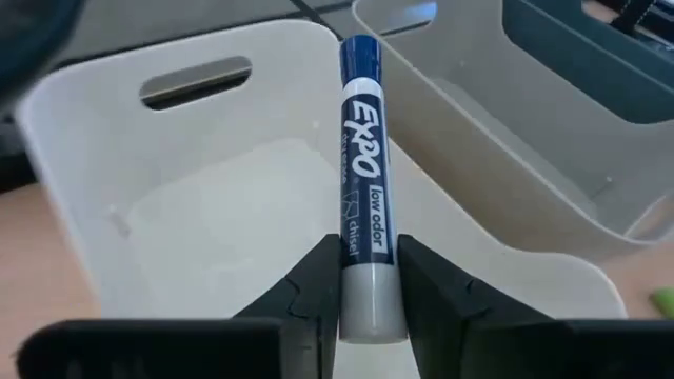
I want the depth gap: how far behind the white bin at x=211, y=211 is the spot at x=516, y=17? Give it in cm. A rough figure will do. roughly 6 cm
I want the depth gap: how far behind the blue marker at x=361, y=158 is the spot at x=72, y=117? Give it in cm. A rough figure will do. roughly 3 cm
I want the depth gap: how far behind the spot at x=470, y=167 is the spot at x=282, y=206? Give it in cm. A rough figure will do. roughly 3 cm
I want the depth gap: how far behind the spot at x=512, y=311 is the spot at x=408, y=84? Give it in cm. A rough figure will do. roughly 12 cm
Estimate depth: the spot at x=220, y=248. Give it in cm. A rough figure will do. roughly 18 cm
